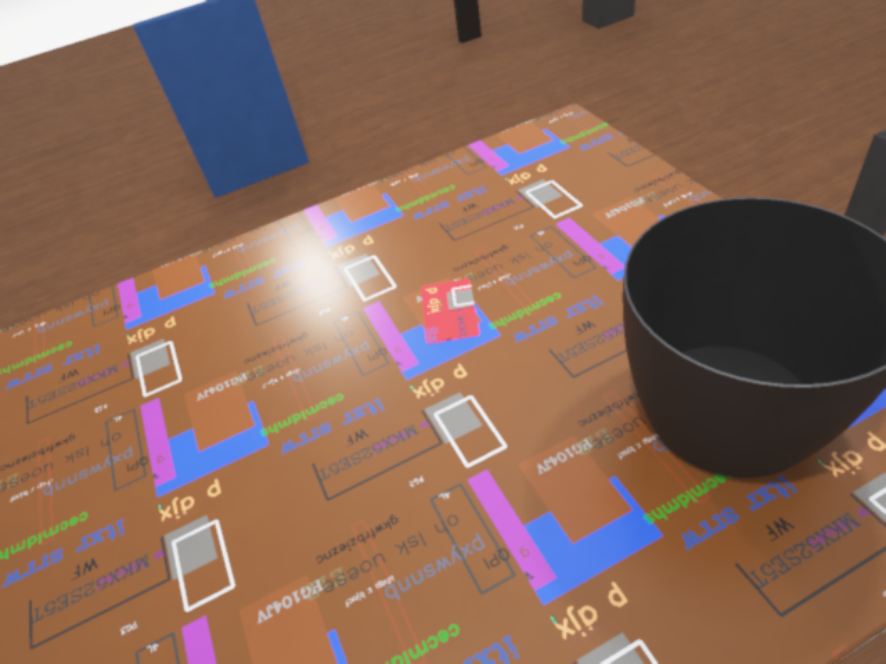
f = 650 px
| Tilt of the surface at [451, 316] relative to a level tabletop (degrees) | 0 |
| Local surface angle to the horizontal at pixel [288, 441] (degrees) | 0 |
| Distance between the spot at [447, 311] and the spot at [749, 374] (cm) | 29 |
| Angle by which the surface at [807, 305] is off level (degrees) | 78 |
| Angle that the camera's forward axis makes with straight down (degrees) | 44 |
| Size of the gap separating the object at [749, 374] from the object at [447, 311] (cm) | 16 |
